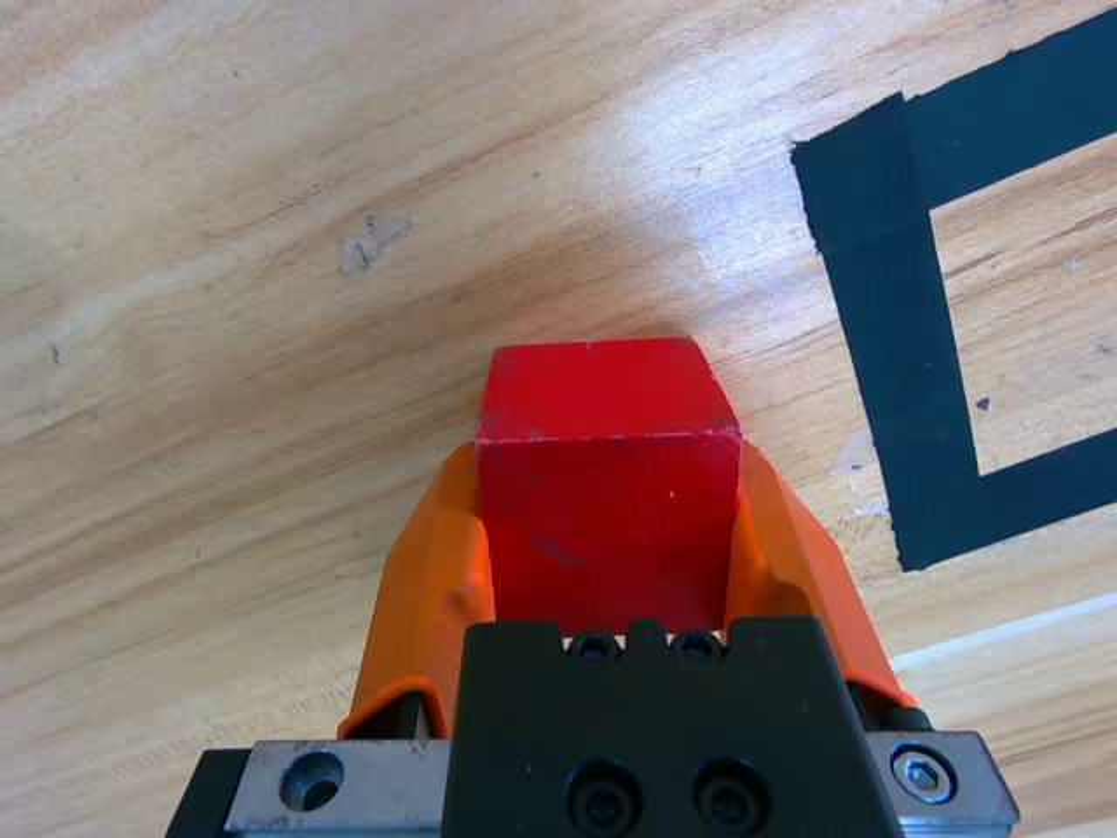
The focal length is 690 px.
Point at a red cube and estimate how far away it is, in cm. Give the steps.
Location: (611, 437)
Edge pixels: (480, 491), (736, 482)
Span in the image = √((736 - 480)² + (491 - 482)²) = 256 px
Real span ≈ 4.0 cm
Depth = focal length × real span / span in the image = 690 × 4.0 / 256 = 10.8 cm
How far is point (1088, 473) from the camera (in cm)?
15.0
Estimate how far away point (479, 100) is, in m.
0.118
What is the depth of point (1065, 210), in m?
0.125
